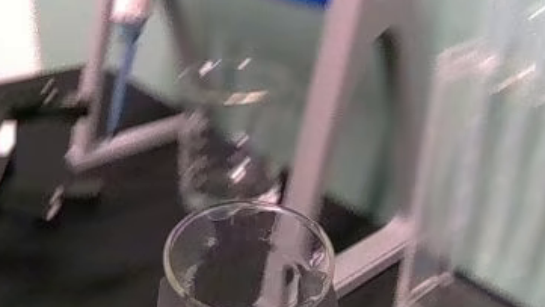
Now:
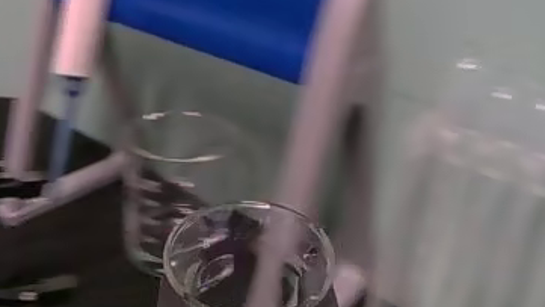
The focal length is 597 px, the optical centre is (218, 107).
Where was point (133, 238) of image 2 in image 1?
[184, 182]
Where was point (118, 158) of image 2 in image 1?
[186, 112]
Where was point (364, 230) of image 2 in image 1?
[409, 176]
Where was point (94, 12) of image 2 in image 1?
out of view
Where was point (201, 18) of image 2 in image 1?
out of view
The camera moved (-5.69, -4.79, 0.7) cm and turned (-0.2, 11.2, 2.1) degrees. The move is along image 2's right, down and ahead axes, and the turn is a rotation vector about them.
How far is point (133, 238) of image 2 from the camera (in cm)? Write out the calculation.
Match in image 1: (184, 182)
Lens distortion: small
Without the rotation = (184, 182) rotated by (0.2, -11.2, -2.1) degrees = (67, 186)
Parallax in x = 67 - 133 = -66 px
Pixels from centre = 67 - 218 = -151 px
Depth = (focal length * move right - pixels from centre * move ahead) / parallax = (597 * (-5.69) - (-151) * 0.7) / (-66) = (-3396.93 - (-105.7)) / (-66) = -3291.23 / (-66) = 49.9 cm
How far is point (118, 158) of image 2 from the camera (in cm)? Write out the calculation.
Match in image 1: (186, 112)
Lens distortion: small
Without the rotation = (186, 112) rotated by (0.2, -11.2, -2.1) degrees = (66, 113)
Parallax in x = 66 - 118 = -52 px
Pixels from centre = 66 - 218 = -152 px
Depth = (focal length * move right - pixels from centre * move ahead) / parallax = (597 * (-5.69) - (-152) * 0.7) / (-52) = (-3396.93 - (-106.4)) / (-52) = -3290.53 / (-52) = 63.3 cm
